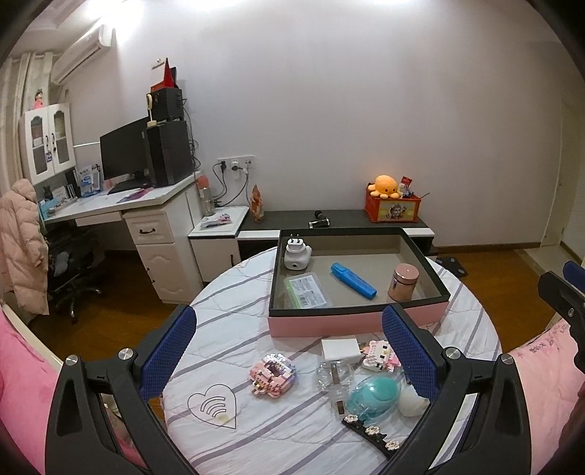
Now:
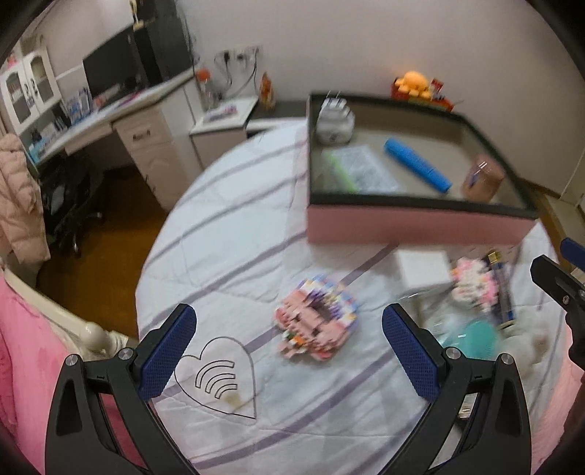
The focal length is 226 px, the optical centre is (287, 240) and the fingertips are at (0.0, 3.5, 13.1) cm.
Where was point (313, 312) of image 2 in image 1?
[268, 370]
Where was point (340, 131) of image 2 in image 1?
[300, 261]
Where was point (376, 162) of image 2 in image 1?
[317, 285]
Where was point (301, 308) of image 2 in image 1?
[262, 368]
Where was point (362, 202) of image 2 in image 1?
[301, 314]
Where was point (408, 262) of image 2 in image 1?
[328, 345]
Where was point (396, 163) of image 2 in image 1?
[337, 280]
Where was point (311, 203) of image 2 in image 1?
[270, 315]
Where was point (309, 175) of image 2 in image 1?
[271, 299]
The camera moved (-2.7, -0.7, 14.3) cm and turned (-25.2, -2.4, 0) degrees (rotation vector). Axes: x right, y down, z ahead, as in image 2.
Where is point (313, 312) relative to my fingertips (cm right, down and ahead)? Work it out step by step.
In image 1: (268, 370)
Lens distortion: too large to triangulate
Estimated depth ≈ 14.2 cm
Right of the camera ≈ 1.7 cm
Down from the camera ≈ 4.7 cm
Offset = (right, down, depth) - fingertips = (1.7, 4.7, 14.2) - (0.0, 3.5, 13.1) = (1.7, 1.2, 1.1) cm
Between the fingers? maybe
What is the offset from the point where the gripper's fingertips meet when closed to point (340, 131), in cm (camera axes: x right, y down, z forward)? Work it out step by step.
In image 1: (300, 261)
Lens distortion: too large to triangulate
Estimated depth ≈ 25.9 cm
Right of the camera ≈ 6.9 cm
Down from the camera ≈ -13.9 cm
Offset = (right, down, depth) - fingertips = (6.9, -13.9, 25.9) - (0.0, 3.5, 13.1) = (6.9, -17.4, 12.8) cm
Between the fingers? no
